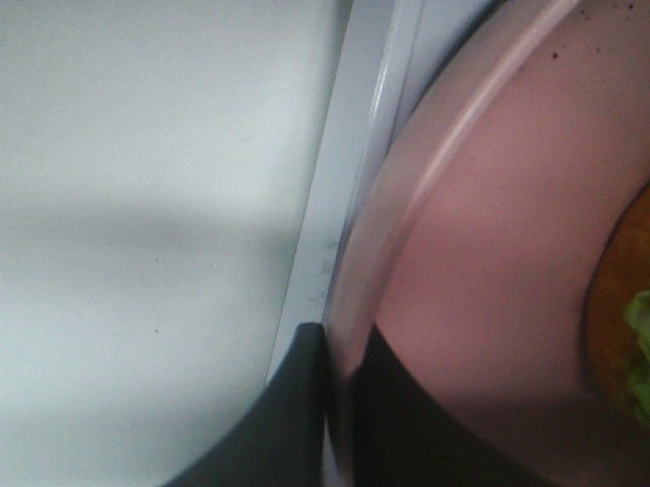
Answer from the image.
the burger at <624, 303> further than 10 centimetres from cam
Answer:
yep
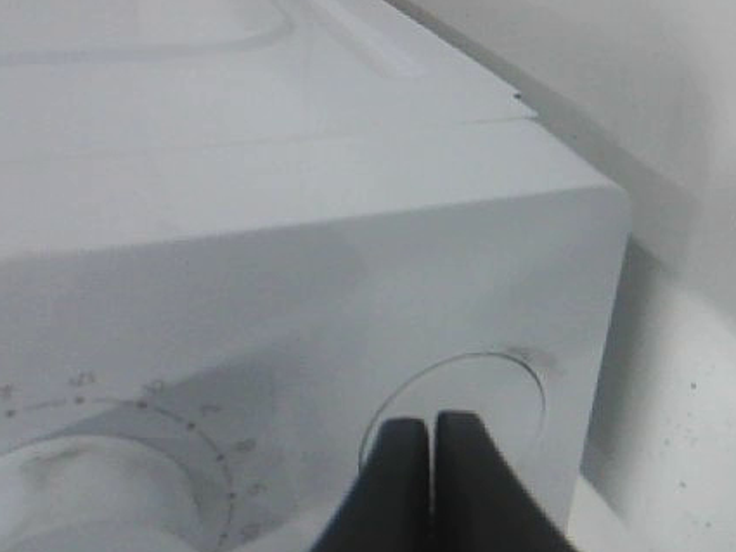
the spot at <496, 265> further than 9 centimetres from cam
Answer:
yep
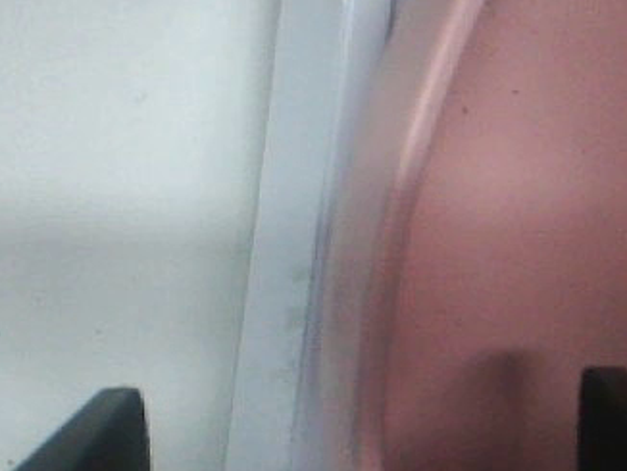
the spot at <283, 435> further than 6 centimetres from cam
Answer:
yep
